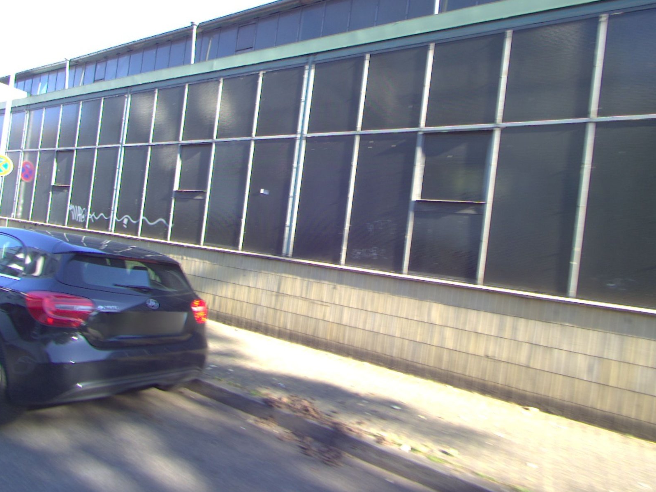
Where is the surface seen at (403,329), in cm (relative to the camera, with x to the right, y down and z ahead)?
(99, 106, 531)

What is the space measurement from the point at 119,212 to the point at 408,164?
22.1 feet

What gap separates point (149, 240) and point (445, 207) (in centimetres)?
592

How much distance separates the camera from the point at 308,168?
646 centimetres

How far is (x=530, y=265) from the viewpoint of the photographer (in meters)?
4.69

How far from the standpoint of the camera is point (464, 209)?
5.12 m

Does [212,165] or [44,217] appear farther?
[44,217]

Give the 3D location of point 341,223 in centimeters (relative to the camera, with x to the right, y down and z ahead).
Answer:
(20, -31, 606)

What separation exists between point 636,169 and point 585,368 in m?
2.08

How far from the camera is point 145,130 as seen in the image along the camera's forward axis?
8.88m

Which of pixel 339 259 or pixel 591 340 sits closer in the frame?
pixel 591 340

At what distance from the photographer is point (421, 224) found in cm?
542

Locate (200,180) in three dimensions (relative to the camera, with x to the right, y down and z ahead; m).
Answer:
(-2.44, -1.20, 7.79)

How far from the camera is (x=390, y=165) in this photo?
5684 mm

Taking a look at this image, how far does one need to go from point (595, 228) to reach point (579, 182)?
0.51 m

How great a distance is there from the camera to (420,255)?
212 inches

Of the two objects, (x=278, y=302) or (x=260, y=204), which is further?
(x=260, y=204)

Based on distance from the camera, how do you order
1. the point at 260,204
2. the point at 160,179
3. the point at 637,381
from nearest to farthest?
the point at 637,381, the point at 260,204, the point at 160,179

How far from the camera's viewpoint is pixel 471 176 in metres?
5.15

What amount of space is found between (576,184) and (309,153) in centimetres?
374

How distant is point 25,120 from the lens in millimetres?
11859

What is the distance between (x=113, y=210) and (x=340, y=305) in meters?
6.23

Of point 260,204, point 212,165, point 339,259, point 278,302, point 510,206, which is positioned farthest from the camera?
point 212,165
